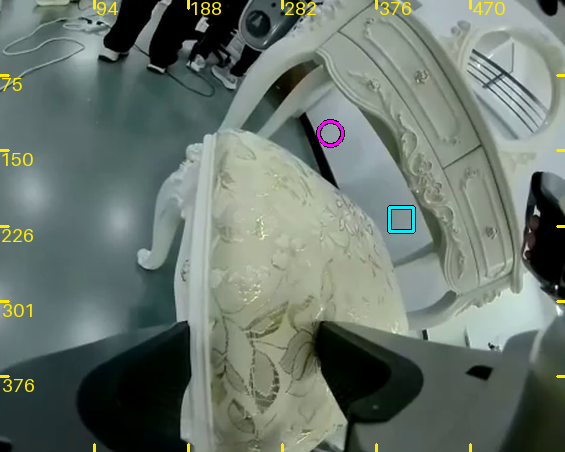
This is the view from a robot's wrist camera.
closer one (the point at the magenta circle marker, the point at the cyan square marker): The point at the cyan square marker.
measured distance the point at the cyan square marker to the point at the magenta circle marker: 1.140 meters.
